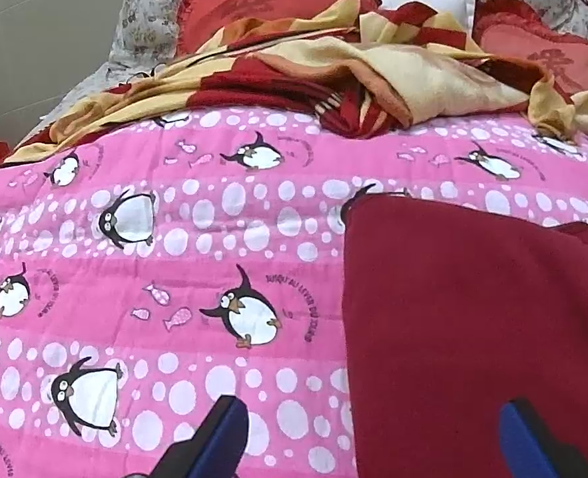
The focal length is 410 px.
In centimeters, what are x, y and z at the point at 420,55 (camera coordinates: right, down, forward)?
(11.5, -18.5, 36.1)

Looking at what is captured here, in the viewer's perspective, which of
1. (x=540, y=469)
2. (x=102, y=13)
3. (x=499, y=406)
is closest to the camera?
(x=540, y=469)

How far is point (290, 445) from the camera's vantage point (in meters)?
0.188

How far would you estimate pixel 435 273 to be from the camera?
180 mm

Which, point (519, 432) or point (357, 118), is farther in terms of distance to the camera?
point (357, 118)

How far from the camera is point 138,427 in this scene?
0.198 m

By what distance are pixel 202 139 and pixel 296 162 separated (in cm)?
9.1

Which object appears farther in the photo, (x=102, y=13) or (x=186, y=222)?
(x=102, y=13)

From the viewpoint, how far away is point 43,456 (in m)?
0.179

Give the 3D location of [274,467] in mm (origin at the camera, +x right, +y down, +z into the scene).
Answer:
(-14, 111, 179)

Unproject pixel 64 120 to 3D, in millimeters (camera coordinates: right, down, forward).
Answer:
(-298, -157, 450)

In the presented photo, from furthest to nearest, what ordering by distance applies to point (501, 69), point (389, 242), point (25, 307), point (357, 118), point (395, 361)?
1. point (501, 69)
2. point (357, 118)
3. point (25, 307)
4. point (389, 242)
5. point (395, 361)

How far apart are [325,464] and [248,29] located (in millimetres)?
608

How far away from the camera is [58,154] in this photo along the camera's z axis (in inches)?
13.97

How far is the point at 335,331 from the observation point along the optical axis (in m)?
0.239

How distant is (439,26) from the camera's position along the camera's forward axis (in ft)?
1.595

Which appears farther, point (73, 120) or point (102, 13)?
point (102, 13)

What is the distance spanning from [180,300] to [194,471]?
0.193 m

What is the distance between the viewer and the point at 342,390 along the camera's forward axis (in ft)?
0.692

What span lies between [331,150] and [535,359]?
22.3cm

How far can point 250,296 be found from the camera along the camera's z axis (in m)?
0.259

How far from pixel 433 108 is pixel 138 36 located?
76.0cm

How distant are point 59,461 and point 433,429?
20.0 centimetres
